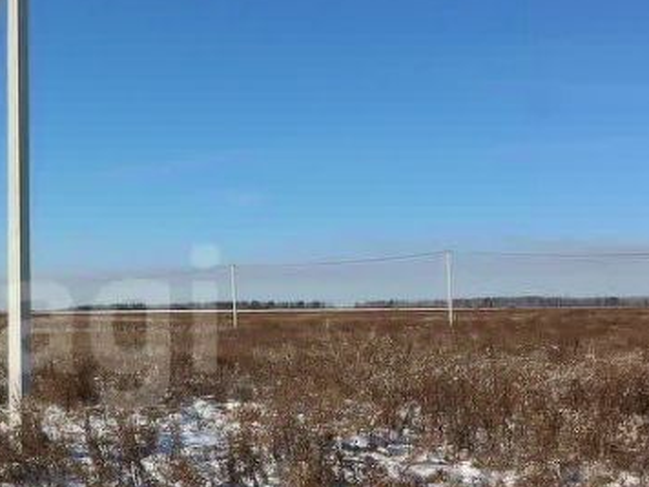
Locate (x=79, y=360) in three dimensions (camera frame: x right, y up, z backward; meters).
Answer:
(-4.03, -1.96, -17.21)

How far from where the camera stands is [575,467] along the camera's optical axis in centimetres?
1028

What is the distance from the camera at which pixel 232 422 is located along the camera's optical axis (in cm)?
1253

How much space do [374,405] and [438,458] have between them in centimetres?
246

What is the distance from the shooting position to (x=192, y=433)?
11.8 m

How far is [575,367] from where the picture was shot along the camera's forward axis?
16970mm

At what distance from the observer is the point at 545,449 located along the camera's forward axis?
10.7 metres

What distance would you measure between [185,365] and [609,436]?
945 centimetres

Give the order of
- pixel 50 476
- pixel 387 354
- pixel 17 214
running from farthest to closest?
pixel 387 354, pixel 17 214, pixel 50 476

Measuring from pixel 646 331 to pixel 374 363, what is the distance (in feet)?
58.8

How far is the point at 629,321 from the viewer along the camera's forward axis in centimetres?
4205

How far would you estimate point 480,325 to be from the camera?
3812 cm

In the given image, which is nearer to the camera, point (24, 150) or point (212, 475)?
point (212, 475)

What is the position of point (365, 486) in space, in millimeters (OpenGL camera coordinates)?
(234, -1966, -9334)

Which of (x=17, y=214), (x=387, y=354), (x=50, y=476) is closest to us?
(x=50, y=476)

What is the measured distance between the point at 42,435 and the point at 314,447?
2557 millimetres

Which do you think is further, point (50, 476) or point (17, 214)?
point (17, 214)

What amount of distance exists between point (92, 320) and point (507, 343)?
18908mm

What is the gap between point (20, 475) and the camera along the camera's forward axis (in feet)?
31.0

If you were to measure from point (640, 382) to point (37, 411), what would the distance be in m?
7.24

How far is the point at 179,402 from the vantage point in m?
14.2

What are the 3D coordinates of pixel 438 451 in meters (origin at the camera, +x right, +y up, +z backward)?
(0.95, -1.95, -11.03)
